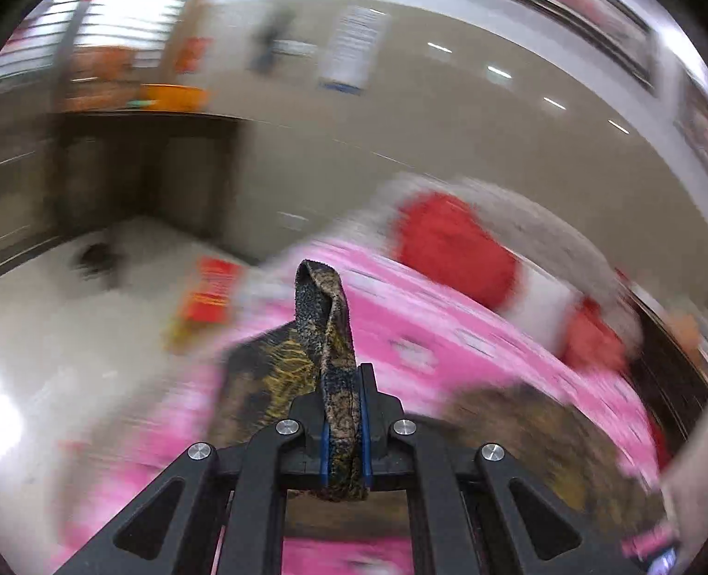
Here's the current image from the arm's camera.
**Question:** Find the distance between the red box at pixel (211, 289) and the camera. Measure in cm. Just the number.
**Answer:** 91.4

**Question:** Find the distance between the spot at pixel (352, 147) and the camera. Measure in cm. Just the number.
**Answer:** 122.7

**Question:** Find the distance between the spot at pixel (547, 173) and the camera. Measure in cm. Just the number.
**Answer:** 98.3

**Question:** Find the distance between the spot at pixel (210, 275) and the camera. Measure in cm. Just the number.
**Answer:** 96.7

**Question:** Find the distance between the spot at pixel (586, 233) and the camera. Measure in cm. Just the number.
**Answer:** 100.4

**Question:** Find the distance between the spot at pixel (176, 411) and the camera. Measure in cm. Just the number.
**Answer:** 20.9

